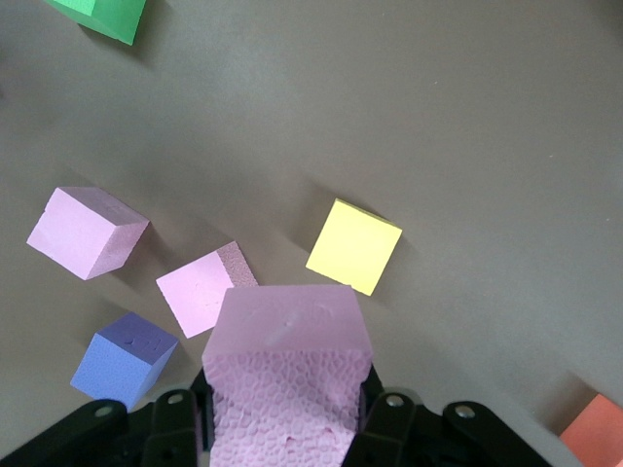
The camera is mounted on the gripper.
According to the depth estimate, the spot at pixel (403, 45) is thirty-five centimetres from the camera.
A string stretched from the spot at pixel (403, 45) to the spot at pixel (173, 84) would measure twenty-two centimetres.
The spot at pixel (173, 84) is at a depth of thirty-seven centimetres.
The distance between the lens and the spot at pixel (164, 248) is thirty-nine centimetres.
